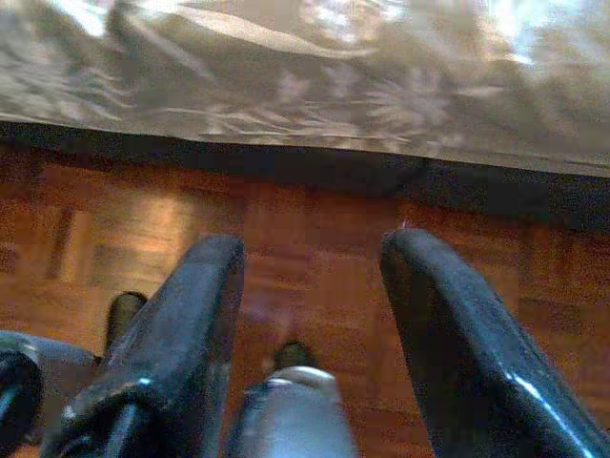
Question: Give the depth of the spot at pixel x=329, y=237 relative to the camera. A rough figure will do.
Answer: 71 centimetres

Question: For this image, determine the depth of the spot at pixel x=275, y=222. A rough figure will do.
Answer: 71 centimetres

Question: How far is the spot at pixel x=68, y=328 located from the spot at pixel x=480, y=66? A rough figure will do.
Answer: 74 centimetres

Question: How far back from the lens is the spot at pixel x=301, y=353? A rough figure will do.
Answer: 68 centimetres

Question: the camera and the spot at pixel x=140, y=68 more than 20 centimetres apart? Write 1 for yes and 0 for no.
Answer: 1

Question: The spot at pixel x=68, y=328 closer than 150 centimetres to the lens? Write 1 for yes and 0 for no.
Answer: 1

